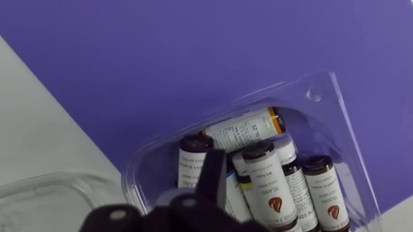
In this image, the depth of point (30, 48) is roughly 320 millimeters.
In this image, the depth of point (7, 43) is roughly 321 millimeters.
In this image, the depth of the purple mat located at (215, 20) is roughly 296 millimeters.
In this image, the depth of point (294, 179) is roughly 299 millimeters.
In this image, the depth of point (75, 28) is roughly 311 millimeters.
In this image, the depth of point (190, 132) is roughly 307 millimeters.
